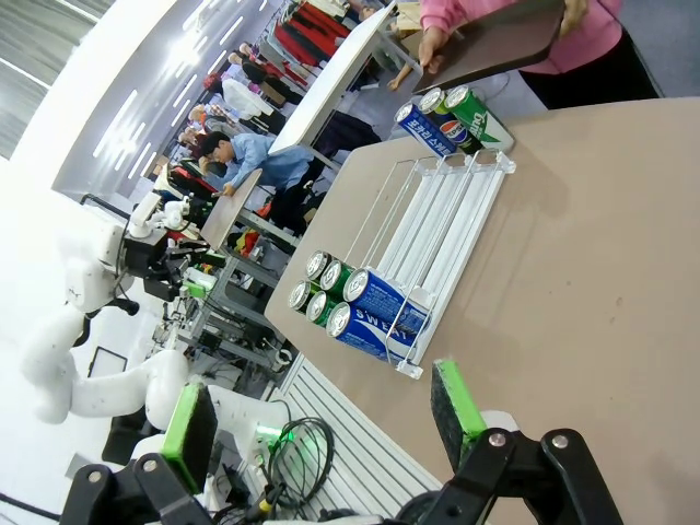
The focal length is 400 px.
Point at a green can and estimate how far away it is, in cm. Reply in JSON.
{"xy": [339, 272], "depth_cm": 61.2}
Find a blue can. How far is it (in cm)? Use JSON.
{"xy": [368, 292], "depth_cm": 53.2}
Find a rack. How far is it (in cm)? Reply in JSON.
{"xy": [423, 241], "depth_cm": 70.8}
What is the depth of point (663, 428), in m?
0.270
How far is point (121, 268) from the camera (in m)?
0.602
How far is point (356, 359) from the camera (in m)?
0.715
